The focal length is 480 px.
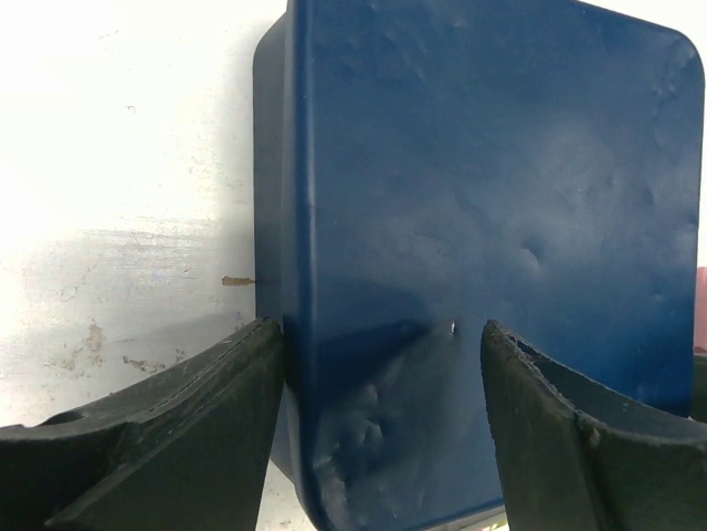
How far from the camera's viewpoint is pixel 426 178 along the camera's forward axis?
0.15m

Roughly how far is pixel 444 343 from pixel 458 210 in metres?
0.04

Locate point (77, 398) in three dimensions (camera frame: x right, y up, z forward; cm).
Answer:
(-9.0, -4.4, 16.3)

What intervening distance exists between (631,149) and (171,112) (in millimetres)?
176

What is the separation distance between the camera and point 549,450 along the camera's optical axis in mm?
79

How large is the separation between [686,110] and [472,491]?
18.3 cm

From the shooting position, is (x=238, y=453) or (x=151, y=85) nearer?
(x=238, y=453)

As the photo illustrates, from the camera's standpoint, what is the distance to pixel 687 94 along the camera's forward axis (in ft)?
0.64

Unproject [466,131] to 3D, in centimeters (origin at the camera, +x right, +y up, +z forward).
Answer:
(3.6, 4.3, 15.1)

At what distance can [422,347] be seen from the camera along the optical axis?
0.482ft

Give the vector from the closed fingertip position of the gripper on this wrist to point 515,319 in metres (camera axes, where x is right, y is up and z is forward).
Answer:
(0.048, 0.000, 0.013)

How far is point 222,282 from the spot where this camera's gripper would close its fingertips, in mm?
69

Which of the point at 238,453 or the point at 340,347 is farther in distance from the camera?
the point at 340,347

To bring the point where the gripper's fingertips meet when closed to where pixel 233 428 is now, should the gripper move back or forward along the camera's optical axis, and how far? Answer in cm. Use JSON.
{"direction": "back", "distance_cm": 4.4}

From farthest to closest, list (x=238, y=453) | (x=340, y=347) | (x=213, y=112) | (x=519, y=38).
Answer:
1. (x=213, y=112)
2. (x=519, y=38)
3. (x=340, y=347)
4. (x=238, y=453)

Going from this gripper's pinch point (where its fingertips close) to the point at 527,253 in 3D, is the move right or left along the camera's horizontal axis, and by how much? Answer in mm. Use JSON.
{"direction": "right", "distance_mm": 53}

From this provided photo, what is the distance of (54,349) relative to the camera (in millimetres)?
160

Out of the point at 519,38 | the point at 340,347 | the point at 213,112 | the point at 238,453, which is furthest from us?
the point at 213,112

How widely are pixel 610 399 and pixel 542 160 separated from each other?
106 millimetres

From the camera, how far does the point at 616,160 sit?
180 mm

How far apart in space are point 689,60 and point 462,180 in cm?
13.4

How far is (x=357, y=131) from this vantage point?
5.40 inches

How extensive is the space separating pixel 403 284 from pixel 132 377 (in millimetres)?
101

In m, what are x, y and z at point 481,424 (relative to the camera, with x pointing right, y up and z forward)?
(0.043, -0.053, 0.157)

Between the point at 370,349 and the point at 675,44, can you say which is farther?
the point at 675,44

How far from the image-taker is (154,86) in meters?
0.17

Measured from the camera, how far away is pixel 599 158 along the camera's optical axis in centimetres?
17.6
